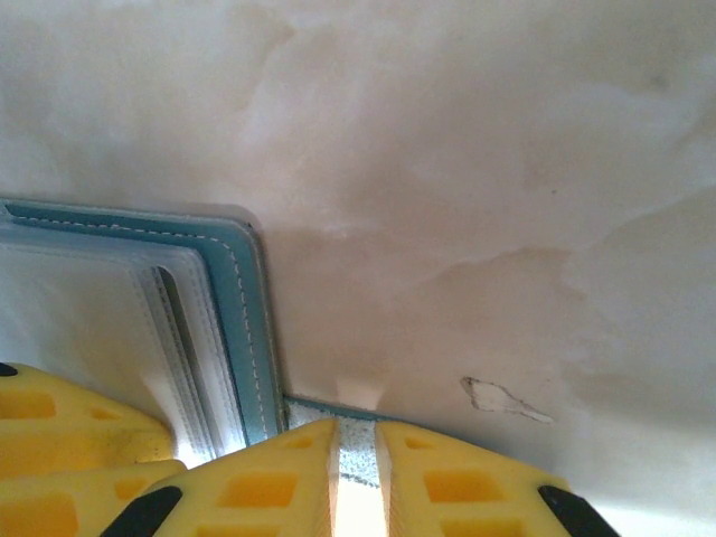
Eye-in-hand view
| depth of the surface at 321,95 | 0.062 meters. |
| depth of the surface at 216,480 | 0.066 meters. |
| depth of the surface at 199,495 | 0.062 meters. |
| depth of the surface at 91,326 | 0.091 meters. |
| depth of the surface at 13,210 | 0.092 meters. |
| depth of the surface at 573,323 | 0.067 meters. |
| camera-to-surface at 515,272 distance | 0.066 meters. |
